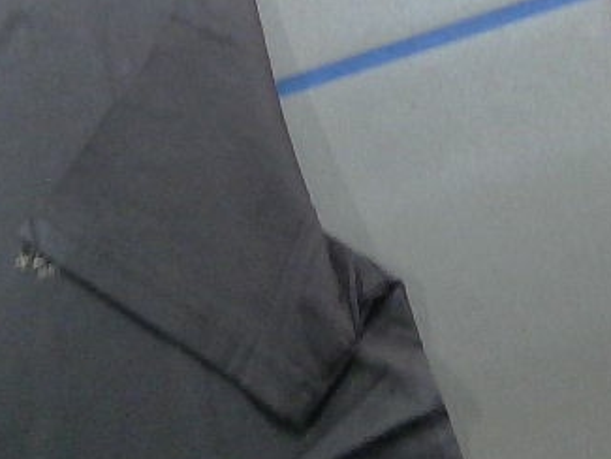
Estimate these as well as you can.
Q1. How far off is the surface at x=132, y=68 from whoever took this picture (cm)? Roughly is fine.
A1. Roughly 46 cm

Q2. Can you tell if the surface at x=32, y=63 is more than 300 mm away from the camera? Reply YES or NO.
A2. YES

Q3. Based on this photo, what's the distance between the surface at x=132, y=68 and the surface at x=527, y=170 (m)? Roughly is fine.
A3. Roughly 0.21 m

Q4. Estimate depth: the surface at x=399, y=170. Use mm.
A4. Roughly 423 mm

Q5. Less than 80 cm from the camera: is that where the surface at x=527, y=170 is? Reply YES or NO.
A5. YES

